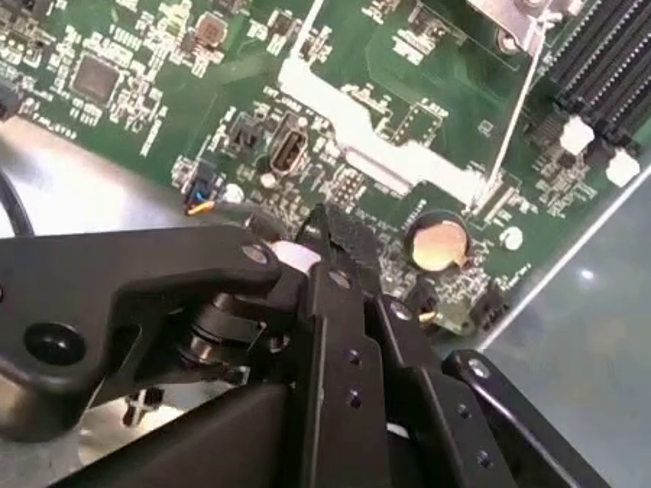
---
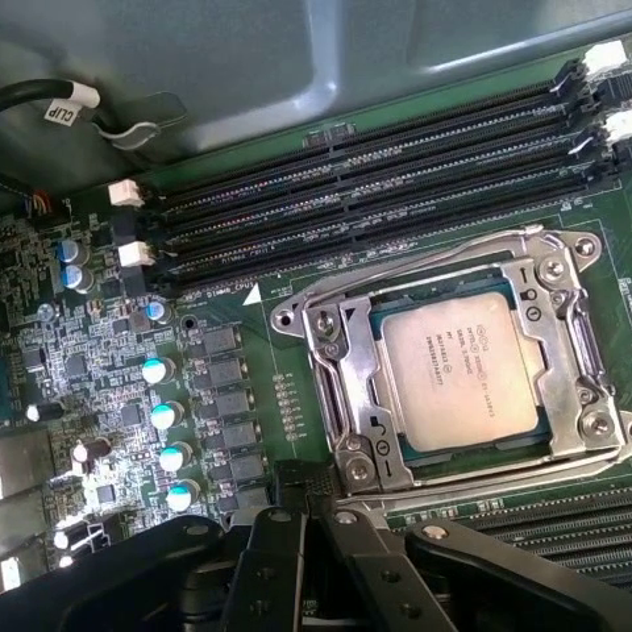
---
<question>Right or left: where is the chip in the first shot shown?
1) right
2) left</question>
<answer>2) left</answer>
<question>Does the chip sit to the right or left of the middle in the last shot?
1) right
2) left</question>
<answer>1) right</answer>
